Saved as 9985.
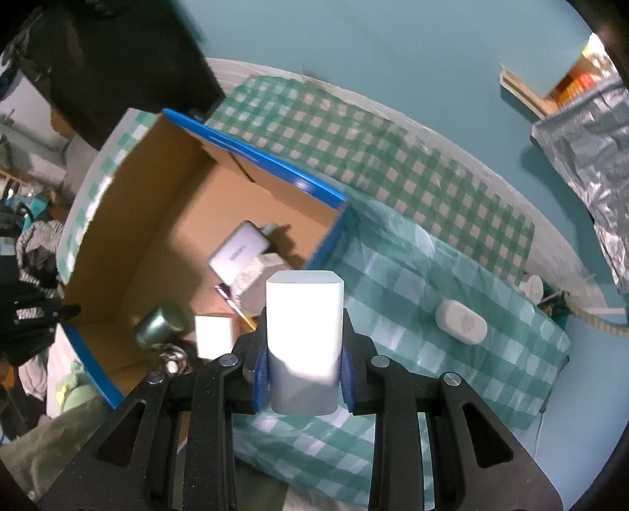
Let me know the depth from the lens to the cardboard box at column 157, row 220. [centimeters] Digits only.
29.4

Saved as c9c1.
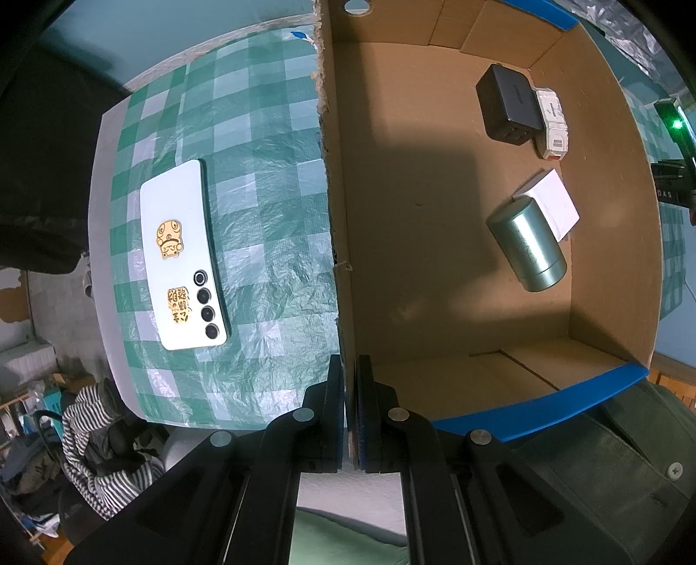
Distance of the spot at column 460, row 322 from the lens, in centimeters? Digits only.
19.9

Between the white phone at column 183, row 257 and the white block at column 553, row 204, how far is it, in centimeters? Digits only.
30.7

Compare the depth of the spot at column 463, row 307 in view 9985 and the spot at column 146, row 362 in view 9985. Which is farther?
spot at column 146, row 362 in view 9985

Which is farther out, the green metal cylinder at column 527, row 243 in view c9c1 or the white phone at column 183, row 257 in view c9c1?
white phone

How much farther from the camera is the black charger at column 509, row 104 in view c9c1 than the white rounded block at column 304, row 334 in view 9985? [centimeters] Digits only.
5.0

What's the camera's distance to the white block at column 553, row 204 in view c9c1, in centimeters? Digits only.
15.9

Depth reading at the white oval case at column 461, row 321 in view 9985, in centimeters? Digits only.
22.0

